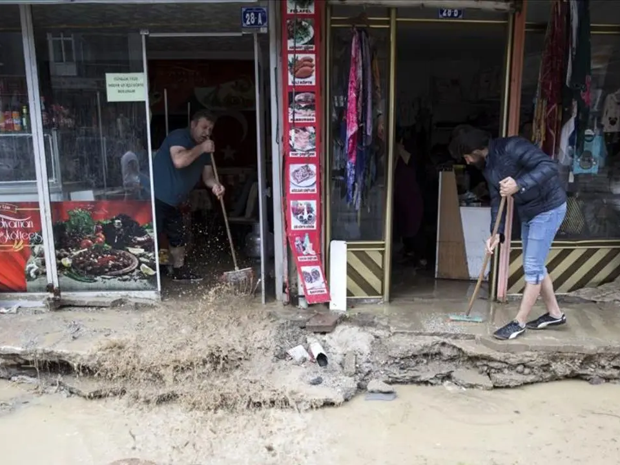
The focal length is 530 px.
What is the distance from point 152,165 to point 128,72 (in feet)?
2.90

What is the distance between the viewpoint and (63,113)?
4.92m

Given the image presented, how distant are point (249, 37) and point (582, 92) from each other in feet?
11.5

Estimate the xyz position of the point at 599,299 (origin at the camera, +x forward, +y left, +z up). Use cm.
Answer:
(522, -284, -66)

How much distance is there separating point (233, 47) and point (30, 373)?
4990 mm

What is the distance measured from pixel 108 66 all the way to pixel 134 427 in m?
3.15

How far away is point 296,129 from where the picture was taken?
185 inches

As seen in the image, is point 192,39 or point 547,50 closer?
point 547,50

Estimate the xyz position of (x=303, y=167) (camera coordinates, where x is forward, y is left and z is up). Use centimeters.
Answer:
(476, 6, 58)

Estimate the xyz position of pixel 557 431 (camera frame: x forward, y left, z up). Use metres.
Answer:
(3.69, -1.72, -1.38)

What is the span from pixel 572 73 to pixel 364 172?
2054mm

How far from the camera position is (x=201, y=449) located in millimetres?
3481

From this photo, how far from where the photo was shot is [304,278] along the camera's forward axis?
487cm

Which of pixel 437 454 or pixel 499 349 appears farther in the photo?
pixel 499 349

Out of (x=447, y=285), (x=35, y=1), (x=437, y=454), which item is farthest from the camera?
(x=447, y=285)

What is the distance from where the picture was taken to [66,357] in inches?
166

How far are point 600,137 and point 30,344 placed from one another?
5532 mm

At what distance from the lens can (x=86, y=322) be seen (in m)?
4.78

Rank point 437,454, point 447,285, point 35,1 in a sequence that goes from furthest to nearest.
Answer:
point 447,285
point 35,1
point 437,454

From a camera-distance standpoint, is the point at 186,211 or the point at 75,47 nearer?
the point at 75,47

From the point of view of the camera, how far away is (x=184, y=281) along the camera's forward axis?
5.92m

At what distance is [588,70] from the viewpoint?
15.6ft

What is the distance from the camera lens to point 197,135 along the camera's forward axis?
216 inches
